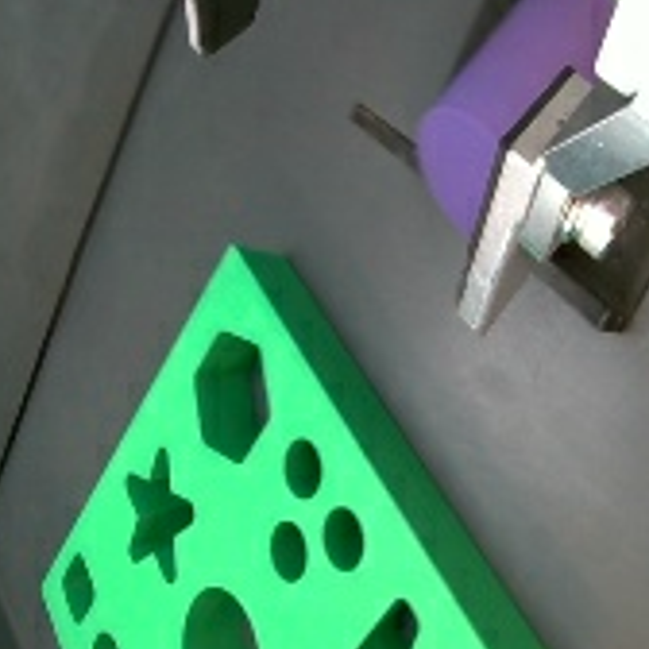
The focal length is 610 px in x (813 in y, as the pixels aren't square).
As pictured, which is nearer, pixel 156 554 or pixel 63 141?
pixel 156 554

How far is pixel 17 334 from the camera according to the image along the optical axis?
0.471 meters

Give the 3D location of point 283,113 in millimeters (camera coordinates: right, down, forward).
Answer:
(-25, -98, 369)

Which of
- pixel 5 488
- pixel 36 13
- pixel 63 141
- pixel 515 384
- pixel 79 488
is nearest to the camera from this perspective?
pixel 515 384

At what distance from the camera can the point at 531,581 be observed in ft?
0.959

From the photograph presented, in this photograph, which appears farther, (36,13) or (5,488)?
(5,488)

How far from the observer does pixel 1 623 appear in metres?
0.494

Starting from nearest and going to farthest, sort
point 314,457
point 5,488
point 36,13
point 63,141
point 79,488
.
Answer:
point 314,457 → point 36,13 → point 63,141 → point 79,488 → point 5,488

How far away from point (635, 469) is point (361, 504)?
120 mm

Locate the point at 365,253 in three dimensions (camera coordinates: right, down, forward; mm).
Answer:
(23, -30, 339)

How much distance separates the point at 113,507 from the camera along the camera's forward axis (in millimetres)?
367

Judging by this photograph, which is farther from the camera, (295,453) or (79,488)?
(79,488)

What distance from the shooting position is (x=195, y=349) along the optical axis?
0.336 meters

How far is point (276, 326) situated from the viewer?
1.012 ft

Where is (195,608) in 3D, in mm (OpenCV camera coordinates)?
(-71, 117, 339)

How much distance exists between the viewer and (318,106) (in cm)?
35.6

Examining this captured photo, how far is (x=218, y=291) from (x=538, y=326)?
16.4 centimetres

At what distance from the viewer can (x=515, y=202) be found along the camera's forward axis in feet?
0.352

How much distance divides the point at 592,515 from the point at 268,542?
152mm

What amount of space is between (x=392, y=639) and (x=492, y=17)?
9.52 inches

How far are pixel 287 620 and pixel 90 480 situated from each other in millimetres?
218

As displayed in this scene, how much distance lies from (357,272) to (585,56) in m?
0.157

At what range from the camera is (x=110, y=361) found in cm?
44.5
